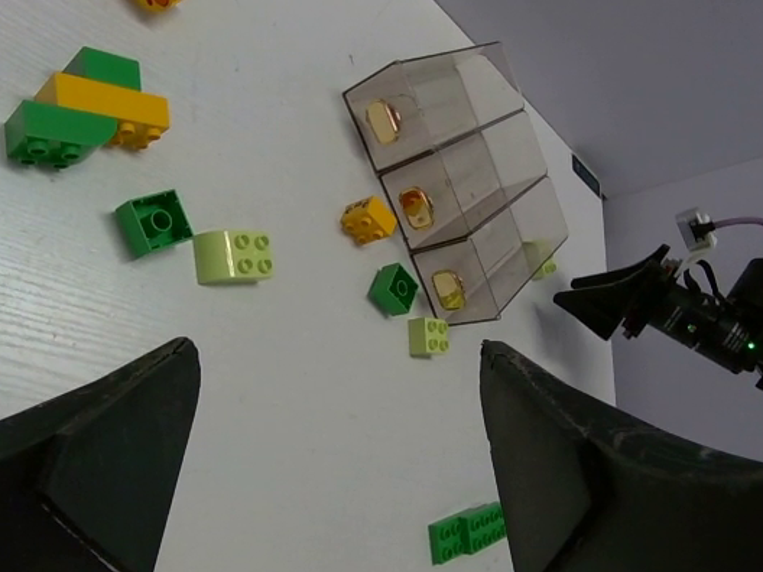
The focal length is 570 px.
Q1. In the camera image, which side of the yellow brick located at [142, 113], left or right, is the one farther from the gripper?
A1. Left.

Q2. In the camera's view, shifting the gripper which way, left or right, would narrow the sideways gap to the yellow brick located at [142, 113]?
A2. Left.

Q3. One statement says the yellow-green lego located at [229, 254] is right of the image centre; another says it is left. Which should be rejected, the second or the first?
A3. The first.

